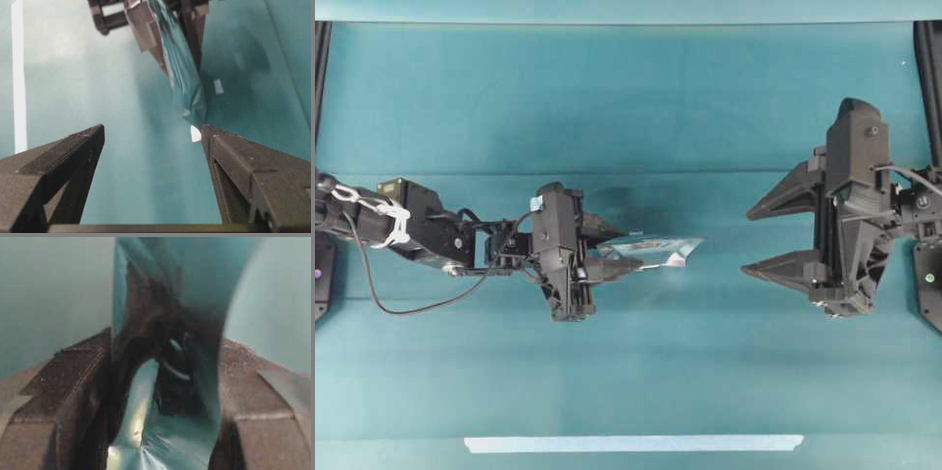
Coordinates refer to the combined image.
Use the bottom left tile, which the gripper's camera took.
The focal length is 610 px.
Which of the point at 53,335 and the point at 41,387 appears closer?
the point at 41,387

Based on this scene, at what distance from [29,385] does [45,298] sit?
0.249 feet

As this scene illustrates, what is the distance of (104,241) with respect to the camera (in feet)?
0.610

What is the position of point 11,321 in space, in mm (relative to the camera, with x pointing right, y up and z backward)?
(-41, 9, -173)

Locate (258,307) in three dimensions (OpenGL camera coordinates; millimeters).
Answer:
(30, 14, -179)

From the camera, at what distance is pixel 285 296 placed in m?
0.181

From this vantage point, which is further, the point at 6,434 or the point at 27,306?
the point at 27,306

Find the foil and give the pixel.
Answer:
(167, 284)

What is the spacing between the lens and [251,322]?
17.6 cm

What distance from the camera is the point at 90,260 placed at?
18.3cm

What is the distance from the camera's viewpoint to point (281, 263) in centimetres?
18.6

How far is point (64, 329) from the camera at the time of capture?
17.2 cm

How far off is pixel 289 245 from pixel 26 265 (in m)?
0.082

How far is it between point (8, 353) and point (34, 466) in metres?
0.095

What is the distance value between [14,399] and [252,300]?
100mm

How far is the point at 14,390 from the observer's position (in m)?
0.101

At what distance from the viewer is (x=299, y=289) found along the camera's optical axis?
182 mm

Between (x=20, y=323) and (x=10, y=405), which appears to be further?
(x=20, y=323)
